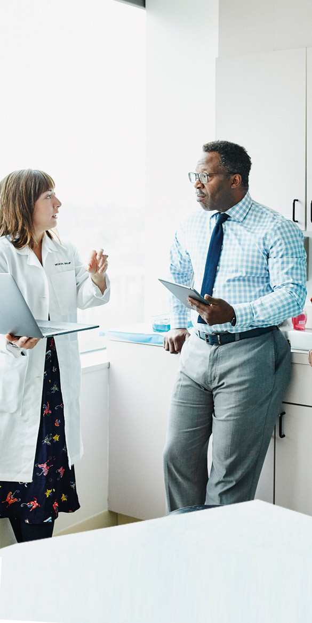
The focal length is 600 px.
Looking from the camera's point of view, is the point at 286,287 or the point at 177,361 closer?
the point at 286,287

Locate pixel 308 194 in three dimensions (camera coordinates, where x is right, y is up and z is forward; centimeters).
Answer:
(61, 47, 240)

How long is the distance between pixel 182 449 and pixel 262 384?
39 cm

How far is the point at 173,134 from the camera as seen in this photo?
301 cm

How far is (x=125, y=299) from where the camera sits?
10.6ft

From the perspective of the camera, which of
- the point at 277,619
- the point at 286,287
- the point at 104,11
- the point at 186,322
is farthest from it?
the point at 104,11

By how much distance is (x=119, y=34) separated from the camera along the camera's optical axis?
10.1 feet

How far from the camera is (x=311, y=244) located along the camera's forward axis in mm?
2469

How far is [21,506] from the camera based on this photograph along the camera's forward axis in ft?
6.71

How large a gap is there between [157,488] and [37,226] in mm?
1303

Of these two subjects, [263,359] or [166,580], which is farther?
[263,359]

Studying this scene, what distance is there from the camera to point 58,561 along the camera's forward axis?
0.30m

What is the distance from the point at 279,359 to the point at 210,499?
551 mm

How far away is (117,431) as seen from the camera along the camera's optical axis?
9.02 ft

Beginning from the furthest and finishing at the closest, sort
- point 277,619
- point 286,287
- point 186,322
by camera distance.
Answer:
point 186,322 > point 286,287 > point 277,619

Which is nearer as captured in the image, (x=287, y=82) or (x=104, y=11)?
(x=287, y=82)

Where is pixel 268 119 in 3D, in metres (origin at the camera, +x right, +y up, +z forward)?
(0.46, 0.79, 2.46)

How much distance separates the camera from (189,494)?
2.19 metres

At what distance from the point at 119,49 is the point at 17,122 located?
83 cm

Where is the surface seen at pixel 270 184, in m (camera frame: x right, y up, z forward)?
(0.47, 0.53, 2.49)

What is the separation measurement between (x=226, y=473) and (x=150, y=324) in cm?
103

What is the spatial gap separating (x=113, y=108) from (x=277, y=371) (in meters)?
1.73

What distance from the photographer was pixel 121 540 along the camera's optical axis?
1.04ft
